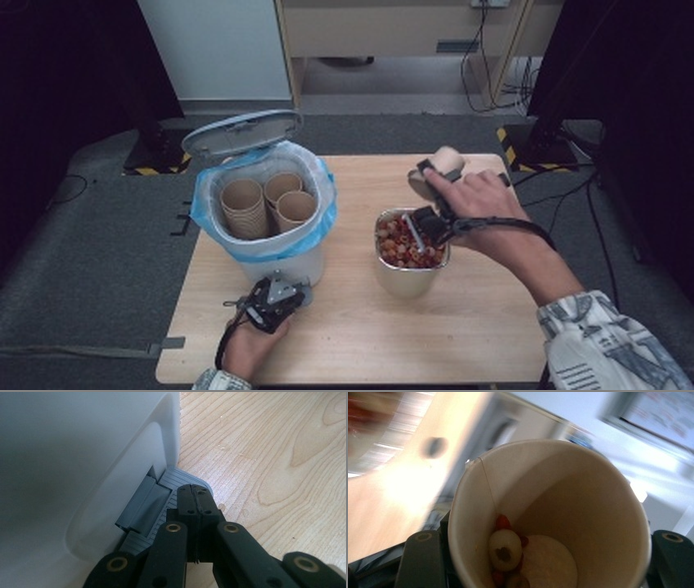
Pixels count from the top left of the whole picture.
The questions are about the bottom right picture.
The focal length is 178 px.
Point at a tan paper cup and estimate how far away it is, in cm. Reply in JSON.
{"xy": [548, 515], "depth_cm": 13.9}
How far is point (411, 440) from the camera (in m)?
0.30
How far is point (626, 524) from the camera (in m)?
0.07
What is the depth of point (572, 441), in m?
1.54
